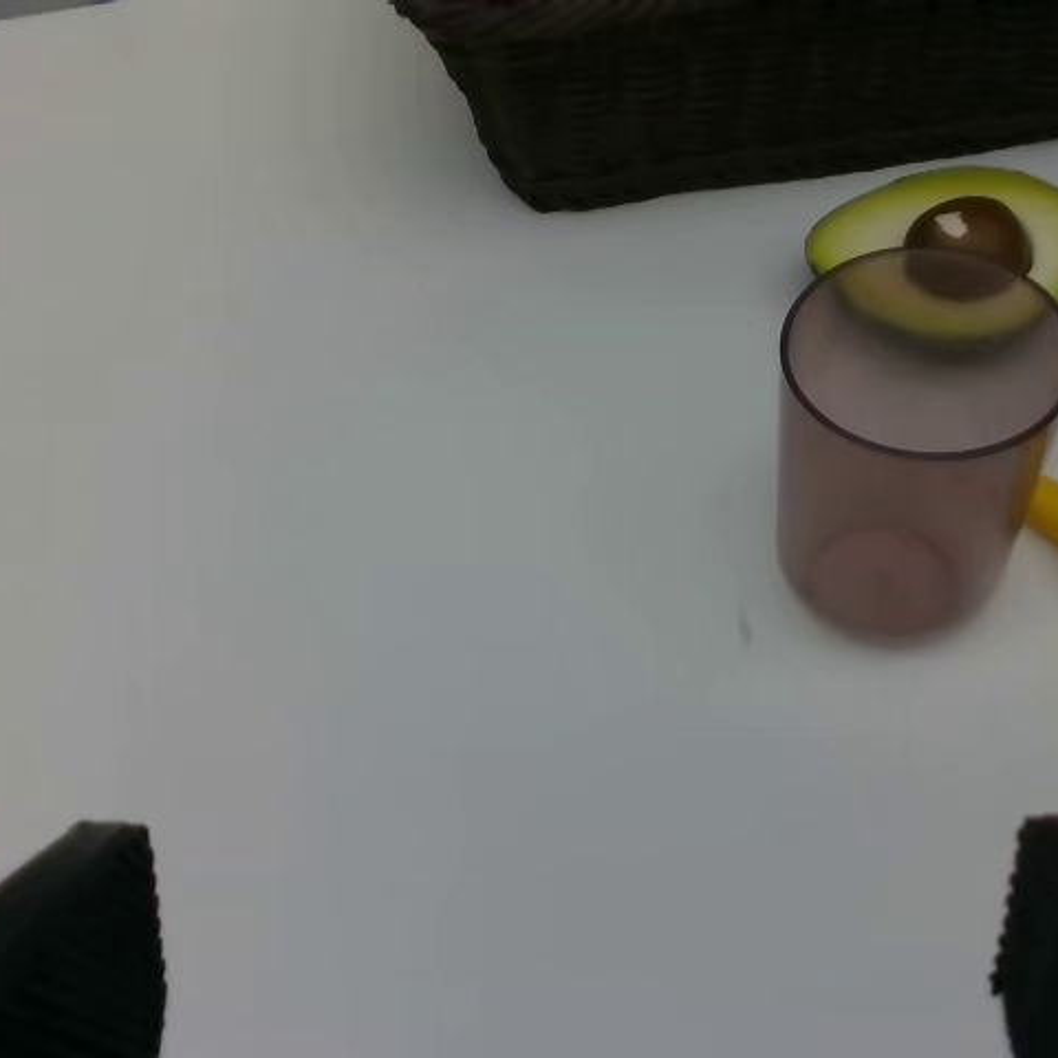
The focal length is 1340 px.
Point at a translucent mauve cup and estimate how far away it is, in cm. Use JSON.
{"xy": [924, 402], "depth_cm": 34.4}
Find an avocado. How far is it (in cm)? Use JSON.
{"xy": [1008, 219], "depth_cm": 41.3}
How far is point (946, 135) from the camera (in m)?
0.481
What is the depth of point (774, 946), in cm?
32.5
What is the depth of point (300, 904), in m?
0.339
